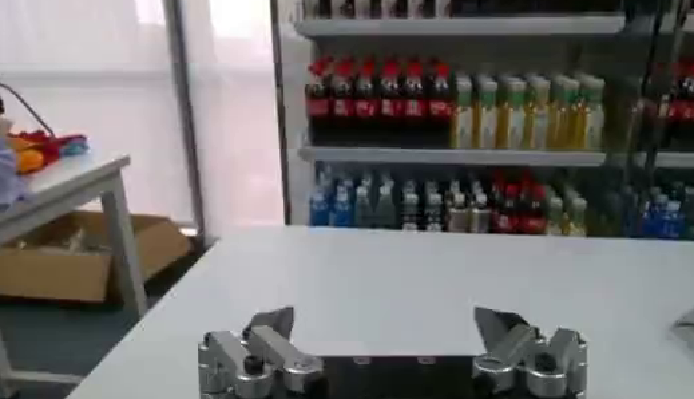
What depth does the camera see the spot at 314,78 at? 1.326 m
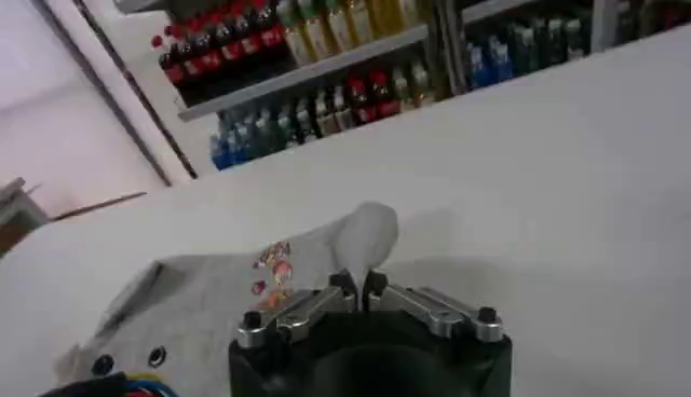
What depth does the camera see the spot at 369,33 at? 1.116 m
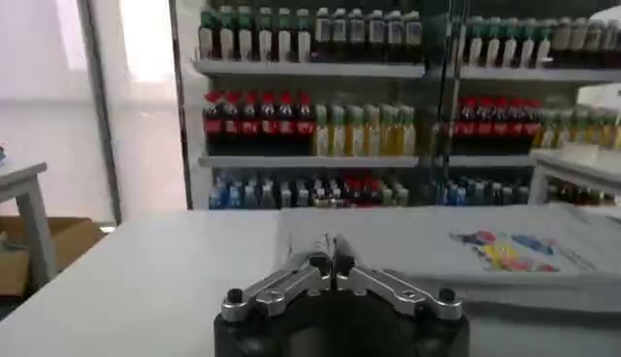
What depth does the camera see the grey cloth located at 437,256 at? 0.415 m
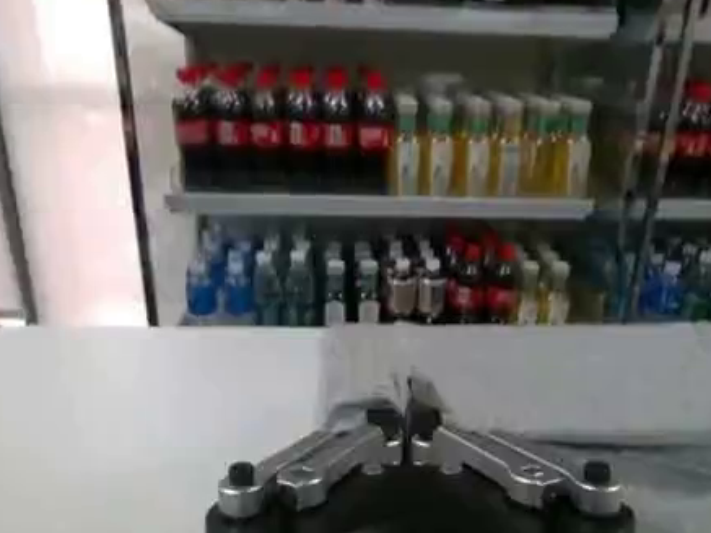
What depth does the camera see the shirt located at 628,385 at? 0.321 m
